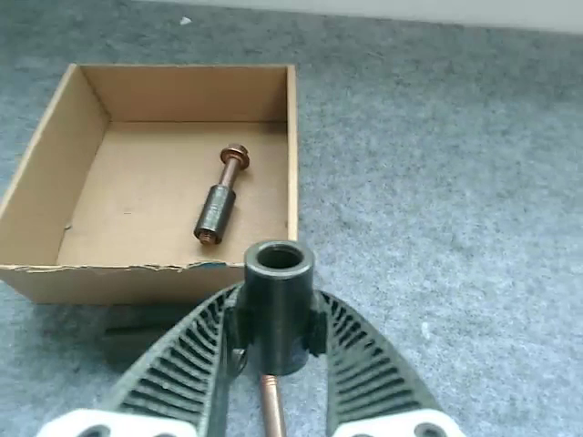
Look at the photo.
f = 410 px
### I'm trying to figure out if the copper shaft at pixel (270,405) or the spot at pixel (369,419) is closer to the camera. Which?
spot at pixel (369,419)

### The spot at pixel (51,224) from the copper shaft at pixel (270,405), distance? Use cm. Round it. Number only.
17

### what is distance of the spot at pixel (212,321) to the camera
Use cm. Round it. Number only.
10

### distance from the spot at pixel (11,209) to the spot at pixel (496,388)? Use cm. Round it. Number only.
27

